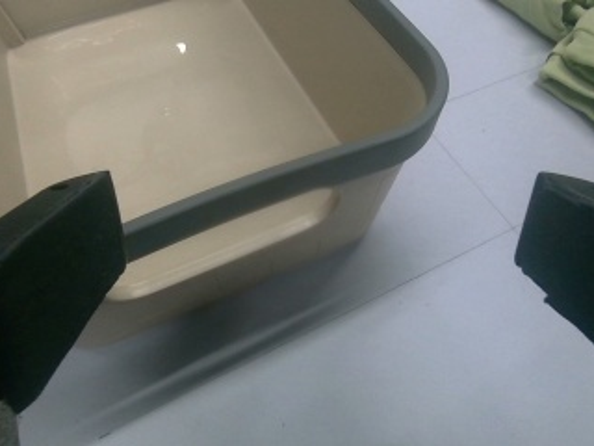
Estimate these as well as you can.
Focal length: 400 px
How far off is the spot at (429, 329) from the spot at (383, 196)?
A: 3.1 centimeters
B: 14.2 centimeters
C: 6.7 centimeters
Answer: C
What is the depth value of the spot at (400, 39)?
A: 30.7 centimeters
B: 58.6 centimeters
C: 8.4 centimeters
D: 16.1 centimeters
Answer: D
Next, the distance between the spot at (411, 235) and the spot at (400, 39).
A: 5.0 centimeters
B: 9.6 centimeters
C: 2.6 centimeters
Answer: B
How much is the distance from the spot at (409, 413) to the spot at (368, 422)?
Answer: 1.8 centimeters
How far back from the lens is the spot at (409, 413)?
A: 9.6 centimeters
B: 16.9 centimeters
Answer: B
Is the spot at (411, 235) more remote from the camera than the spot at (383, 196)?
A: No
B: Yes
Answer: B
